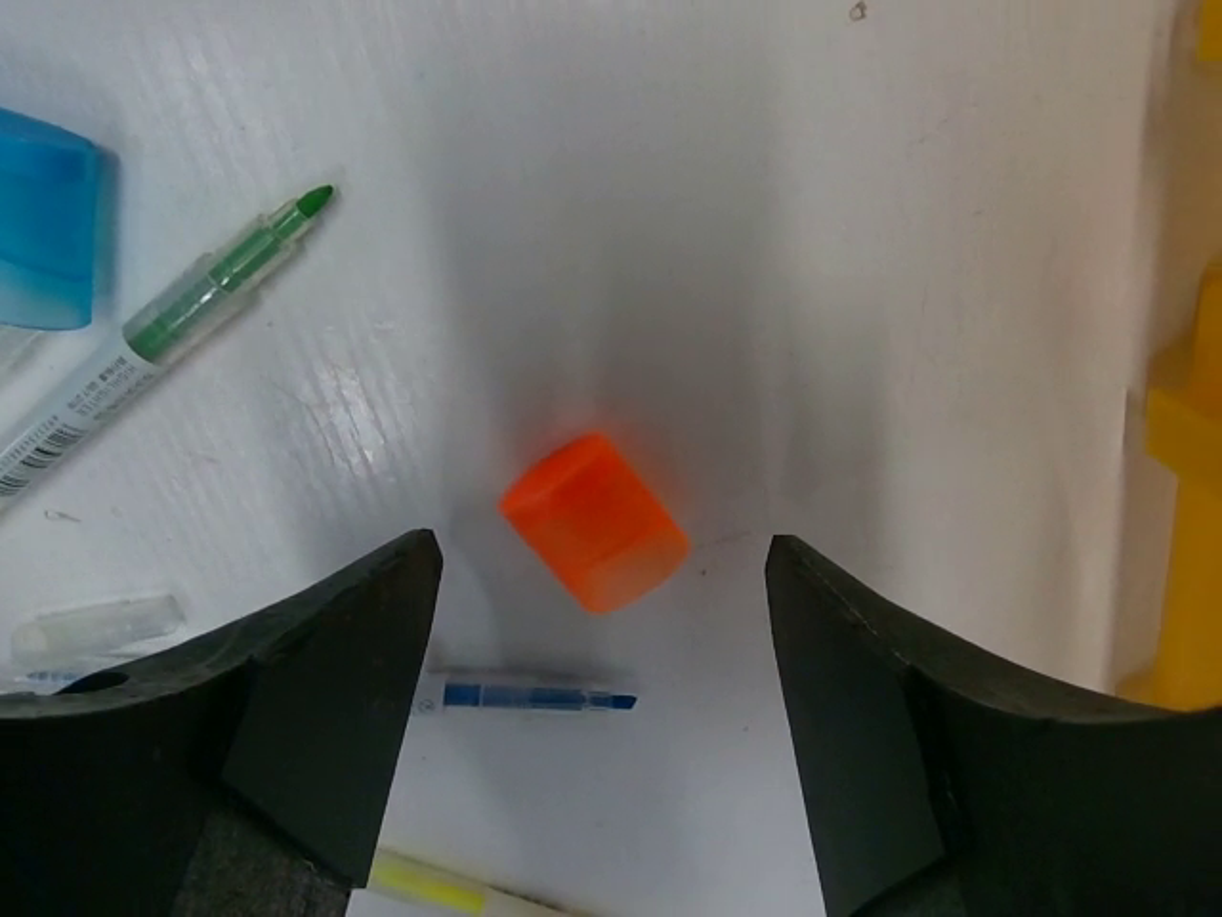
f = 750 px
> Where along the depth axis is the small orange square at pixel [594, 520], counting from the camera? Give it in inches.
I'd say 5.8 inches.
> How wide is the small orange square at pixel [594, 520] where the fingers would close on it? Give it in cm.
About 3.6 centimetres across.
